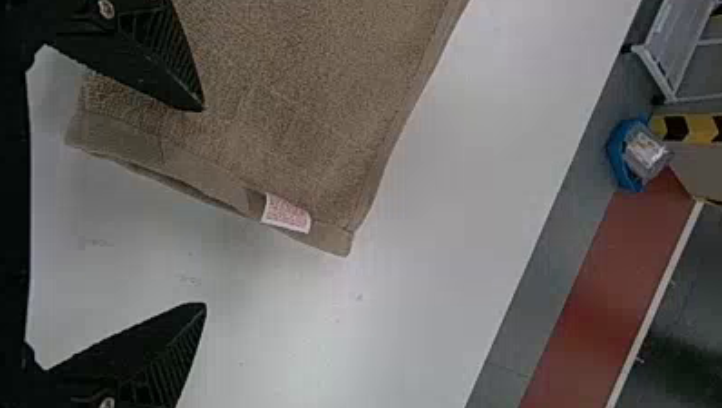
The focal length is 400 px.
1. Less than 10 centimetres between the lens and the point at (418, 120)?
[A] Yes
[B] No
B
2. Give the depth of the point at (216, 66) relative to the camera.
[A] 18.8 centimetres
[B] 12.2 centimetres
A
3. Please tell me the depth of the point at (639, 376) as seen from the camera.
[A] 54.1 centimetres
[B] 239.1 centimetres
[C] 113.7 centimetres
B
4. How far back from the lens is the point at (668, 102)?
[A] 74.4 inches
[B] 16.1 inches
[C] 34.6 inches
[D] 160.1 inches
A
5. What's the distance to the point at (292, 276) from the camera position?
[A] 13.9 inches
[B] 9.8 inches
B
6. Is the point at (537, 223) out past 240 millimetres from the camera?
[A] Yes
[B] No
A
